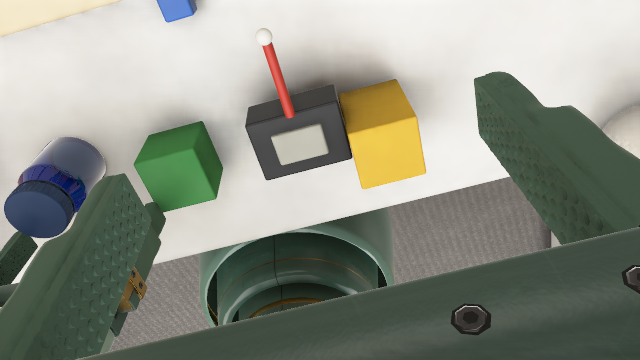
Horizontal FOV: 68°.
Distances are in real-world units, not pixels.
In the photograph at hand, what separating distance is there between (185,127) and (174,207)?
0.067m

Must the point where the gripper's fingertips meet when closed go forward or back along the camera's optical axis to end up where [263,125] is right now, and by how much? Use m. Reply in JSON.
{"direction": "forward", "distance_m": 0.193}

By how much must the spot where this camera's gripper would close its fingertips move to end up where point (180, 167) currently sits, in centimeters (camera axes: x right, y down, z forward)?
(-10.3, -0.1, 21.9)

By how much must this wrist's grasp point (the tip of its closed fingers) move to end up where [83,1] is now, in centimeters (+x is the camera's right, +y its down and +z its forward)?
(-14.5, -10.5, 15.3)

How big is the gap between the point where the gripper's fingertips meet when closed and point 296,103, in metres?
0.207

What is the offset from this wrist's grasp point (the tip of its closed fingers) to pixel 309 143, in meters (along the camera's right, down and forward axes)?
(-0.002, -0.018, 0.199)

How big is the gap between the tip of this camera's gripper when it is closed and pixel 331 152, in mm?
209

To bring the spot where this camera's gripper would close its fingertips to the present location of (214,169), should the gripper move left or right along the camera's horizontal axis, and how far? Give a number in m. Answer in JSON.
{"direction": "left", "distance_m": 0.083}

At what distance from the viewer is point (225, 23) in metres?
0.364

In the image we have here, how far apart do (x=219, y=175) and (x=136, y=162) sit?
0.232ft

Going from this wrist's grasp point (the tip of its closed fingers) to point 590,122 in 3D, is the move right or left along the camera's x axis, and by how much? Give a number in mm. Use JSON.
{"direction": "right", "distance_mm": 66}

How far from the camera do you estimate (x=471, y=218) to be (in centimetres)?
137.3

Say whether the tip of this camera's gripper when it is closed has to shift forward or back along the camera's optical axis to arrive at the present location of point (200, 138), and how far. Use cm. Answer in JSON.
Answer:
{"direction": "forward", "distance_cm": 23.4}

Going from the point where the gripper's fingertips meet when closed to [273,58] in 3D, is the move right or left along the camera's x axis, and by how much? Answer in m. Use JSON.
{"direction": "left", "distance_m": 0.025}

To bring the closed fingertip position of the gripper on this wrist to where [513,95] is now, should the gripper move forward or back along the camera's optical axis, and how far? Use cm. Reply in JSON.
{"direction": "back", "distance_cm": 2.7}

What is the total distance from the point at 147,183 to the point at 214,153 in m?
0.063

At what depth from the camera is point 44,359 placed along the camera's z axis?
9.7cm

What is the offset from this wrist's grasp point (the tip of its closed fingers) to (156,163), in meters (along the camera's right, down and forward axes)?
(-0.120, -0.004, 0.216)

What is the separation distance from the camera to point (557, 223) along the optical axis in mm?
106

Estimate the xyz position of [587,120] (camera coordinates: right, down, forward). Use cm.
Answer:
(6.0, -1.3, 10.8)
